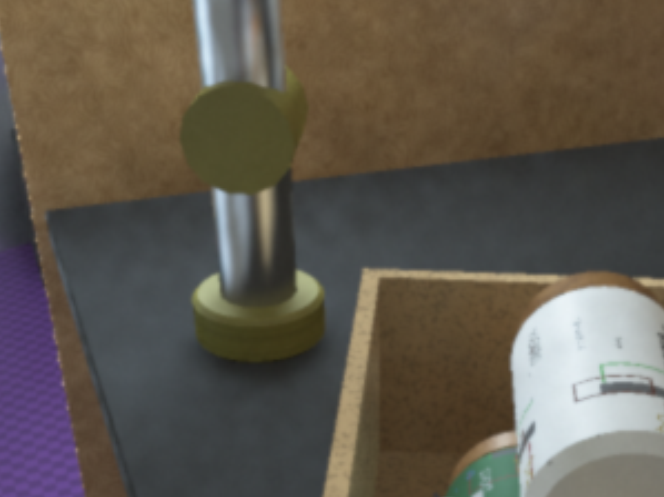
**Identify the one closer to the camera: the point at (445, 420) or the point at (520, 376).**
point at (520, 376)

**Identify the one closer to the camera: the point at (112, 285) or the point at (294, 54).**
point at (112, 285)

**Identify the one closer to the camera: the point at (98, 471) or the point at (498, 460).**
point at (498, 460)

**Could you work out the distance between the point at (445, 420) and the point at (98, 471) in centimetres? Leave out the unit.**
59.1

**Can you estimate how far the point at (112, 285) is from the point at (520, 376) in centimetres? Leave out the unit.**
47.0

